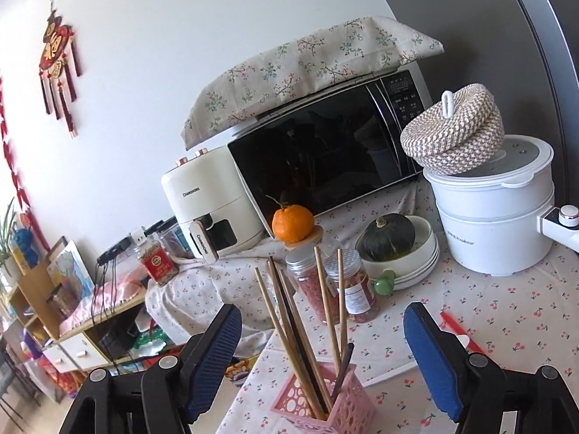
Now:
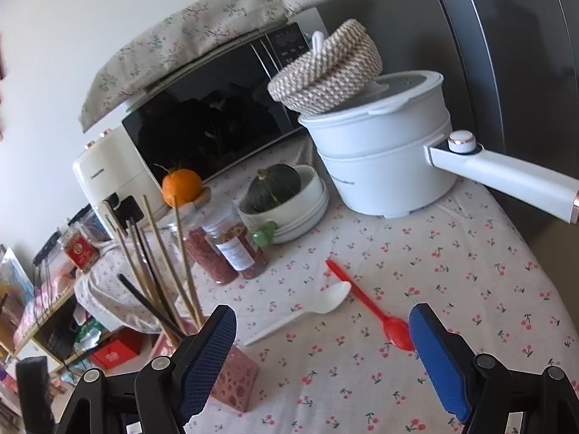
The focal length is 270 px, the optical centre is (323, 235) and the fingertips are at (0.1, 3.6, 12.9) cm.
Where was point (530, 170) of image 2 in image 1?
out of view
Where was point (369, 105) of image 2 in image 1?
[499, 176]
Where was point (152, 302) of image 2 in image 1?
[288, 346]
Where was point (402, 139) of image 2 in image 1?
[522, 209]
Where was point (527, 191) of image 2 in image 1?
out of view
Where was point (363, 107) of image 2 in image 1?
[495, 177]
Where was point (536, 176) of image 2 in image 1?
out of view
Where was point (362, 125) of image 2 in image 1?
[492, 194]
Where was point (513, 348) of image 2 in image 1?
out of view
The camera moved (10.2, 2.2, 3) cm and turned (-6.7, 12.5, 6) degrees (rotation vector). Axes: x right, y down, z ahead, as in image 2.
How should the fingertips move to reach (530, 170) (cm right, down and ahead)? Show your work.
In image 1: out of view, so can't triangulate
Estimated depth ≈ 21.2 cm
Right of the camera ≈ 21.4 cm
Down from the camera ≈ -6.8 cm
From the fingertips = (right, down, depth) - fingertips = (21.4, -6.8, 21.2) - (0.1, 3.6, 12.9) = (21.3, -10.4, 8.3) cm
If I closed now, would that point be between the fingertips? no
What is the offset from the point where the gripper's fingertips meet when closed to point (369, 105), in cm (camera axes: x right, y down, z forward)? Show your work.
In image 1: (499, 176)
Lens distortion: too large to triangulate
Estimated depth ≈ 29.9 cm
Right of the camera ≈ 5.5 cm
Down from the camera ≈ -15.9 cm
From the fingertips = (right, down, depth) - fingertips = (5.5, -15.9, 29.9) - (0.1, 3.6, 12.9) = (5.4, -19.5, 17.0) cm
If I closed now, would that point be between the fingertips? no
